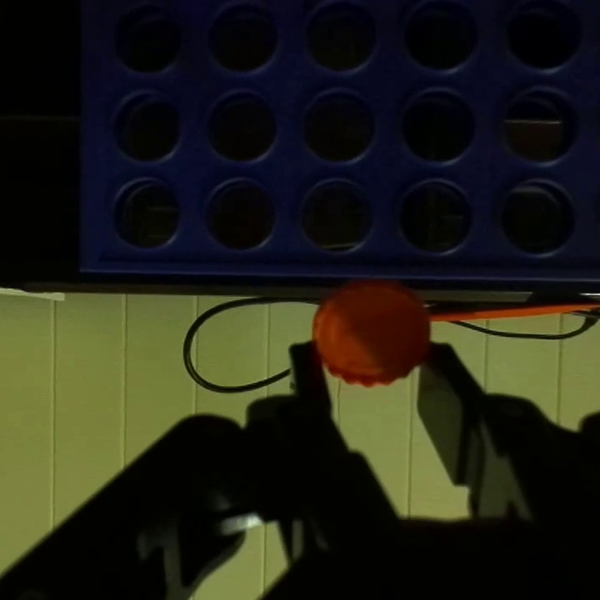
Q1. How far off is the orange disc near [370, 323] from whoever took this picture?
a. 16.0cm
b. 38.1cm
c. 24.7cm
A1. a.

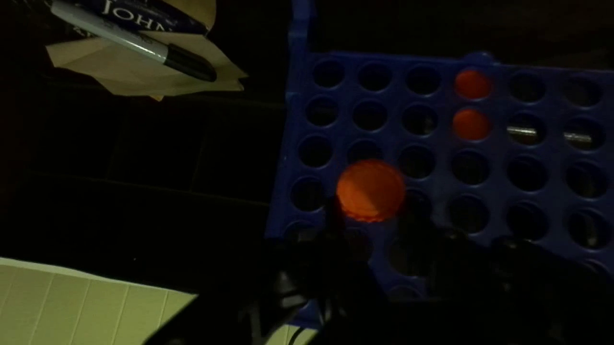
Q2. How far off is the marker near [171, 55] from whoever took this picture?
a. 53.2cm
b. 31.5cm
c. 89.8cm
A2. b.

